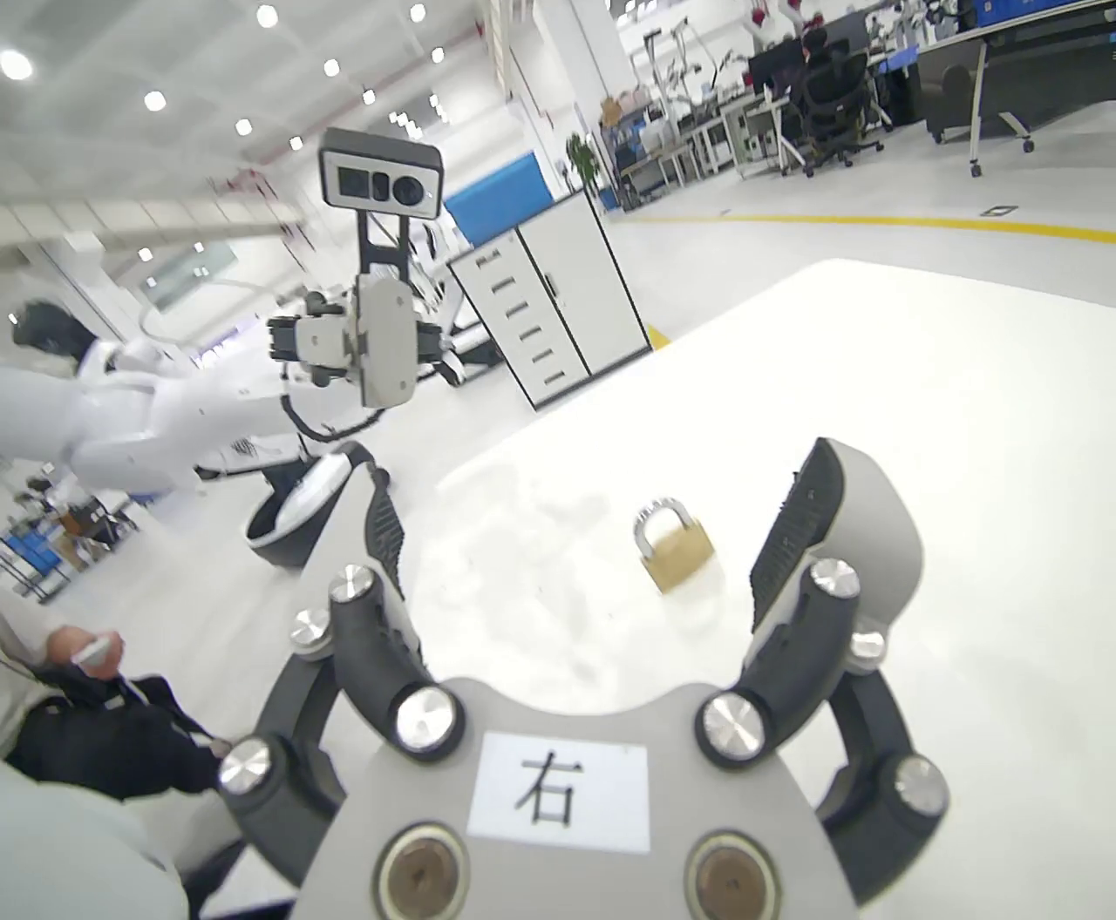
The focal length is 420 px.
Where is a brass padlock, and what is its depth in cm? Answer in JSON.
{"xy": [675, 549], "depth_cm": 25.7}
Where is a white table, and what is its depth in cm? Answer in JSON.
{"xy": [915, 365], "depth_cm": 31.2}
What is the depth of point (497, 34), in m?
4.835
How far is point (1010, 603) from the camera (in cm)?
17.4
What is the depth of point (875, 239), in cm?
227.9
